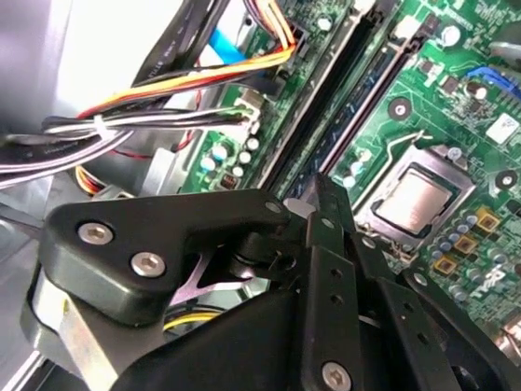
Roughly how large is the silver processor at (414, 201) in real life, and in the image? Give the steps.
Actual span ≈ 3.3 cm
Endpoints: (398, 227), (430, 178)
Span in pixels = sqrt((430 - 398)^2 + (227 - 178)^2) = 59 px
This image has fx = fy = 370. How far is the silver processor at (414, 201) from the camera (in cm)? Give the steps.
Distance = focal length * actual span / span in pixels = 370 * 3.3 / 59 = 20.7 cm
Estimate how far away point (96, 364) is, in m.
0.068
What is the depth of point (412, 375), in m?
0.075
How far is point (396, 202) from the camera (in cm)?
20.9
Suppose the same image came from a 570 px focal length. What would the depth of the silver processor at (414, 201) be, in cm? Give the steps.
Distance = focal length * actual span / span in pixels = 570 * 3.3 / 59 = 31.9 cm
